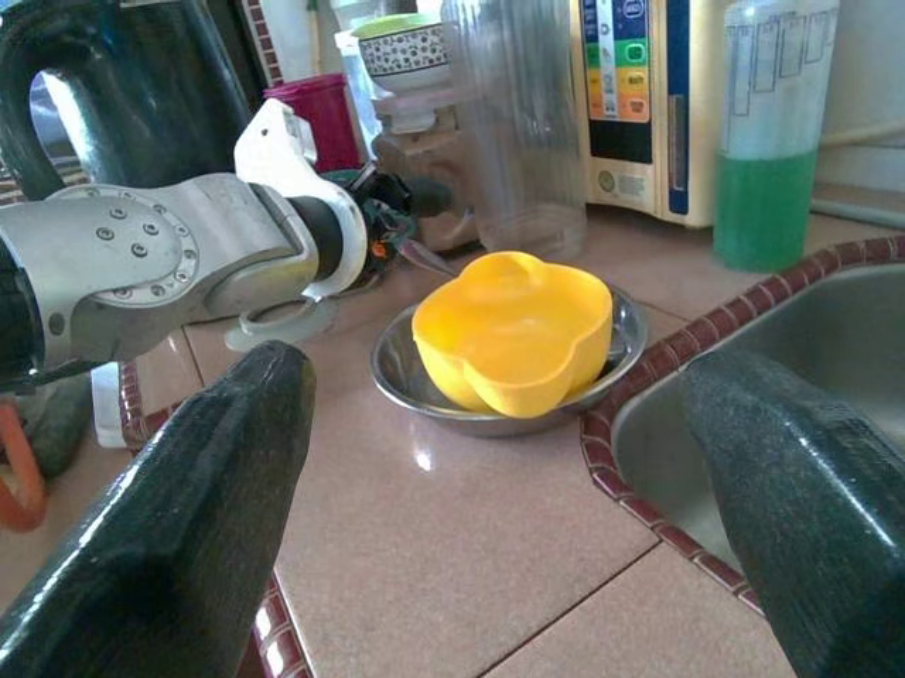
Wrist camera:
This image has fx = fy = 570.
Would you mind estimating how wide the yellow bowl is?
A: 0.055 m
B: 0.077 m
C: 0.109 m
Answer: C
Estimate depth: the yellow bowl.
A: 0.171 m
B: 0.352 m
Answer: B
